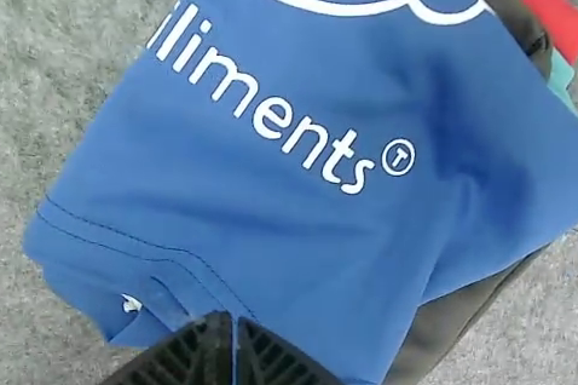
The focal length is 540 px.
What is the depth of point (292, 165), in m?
0.184
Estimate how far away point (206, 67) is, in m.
0.174
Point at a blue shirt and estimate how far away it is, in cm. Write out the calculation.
Location: (330, 145)
Edge pixels: (105, 334), (490, 12)
Span in the image = sqrt((490 - 105)^2 + (334 - 12)^2) = 502 px
True span ≈ 17.7 cm
Depth = focal length * true span / span in the image = 540 * 17.7 / 502 = 19.0 cm
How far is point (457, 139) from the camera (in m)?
0.181
